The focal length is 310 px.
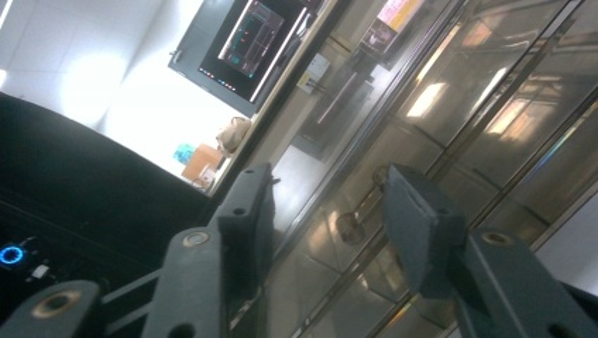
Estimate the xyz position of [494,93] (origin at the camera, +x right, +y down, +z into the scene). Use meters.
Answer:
(0.076, -0.029, 0.117)

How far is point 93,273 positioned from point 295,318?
1.296 metres

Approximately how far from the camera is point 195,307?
1.83 inches

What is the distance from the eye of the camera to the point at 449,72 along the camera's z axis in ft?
0.374

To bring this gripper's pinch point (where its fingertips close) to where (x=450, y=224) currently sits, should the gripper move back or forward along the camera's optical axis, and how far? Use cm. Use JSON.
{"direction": "back", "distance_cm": 4.6}

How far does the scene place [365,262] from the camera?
0.138 m

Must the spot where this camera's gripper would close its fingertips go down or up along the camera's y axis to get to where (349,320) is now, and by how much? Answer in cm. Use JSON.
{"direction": "down", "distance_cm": 6.8}

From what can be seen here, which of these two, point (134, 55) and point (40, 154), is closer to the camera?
point (40, 154)

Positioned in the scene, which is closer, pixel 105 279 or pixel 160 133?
pixel 105 279

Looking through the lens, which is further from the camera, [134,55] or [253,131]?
[134,55]

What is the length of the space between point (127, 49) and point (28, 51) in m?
1.103

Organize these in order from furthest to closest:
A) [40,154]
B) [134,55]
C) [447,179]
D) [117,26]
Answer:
[134,55]
[117,26]
[40,154]
[447,179]

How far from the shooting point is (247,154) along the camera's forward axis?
1.405 m

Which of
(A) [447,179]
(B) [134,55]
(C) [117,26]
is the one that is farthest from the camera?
(B) [134,55]

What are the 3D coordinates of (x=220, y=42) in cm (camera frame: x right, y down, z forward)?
(-41.8, -68.0, 164.5)

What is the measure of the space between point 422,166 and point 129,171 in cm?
122.3

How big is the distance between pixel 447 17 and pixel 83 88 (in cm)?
379.6

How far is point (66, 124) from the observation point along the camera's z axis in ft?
3.630

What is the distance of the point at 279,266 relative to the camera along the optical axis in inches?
5.38

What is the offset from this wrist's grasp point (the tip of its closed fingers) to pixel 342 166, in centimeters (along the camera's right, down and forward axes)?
(0.7, -0.7, 1.1)

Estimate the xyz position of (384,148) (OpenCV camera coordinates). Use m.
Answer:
(0.032, -0.007, 0.113)

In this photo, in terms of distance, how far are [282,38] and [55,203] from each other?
1.271 meters

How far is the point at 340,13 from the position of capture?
4.230 ft

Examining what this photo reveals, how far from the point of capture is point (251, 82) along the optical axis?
5.576 feet

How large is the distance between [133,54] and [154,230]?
3.029 m

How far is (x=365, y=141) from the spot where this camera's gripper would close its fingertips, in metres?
0.024

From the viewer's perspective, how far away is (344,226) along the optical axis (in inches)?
5.20
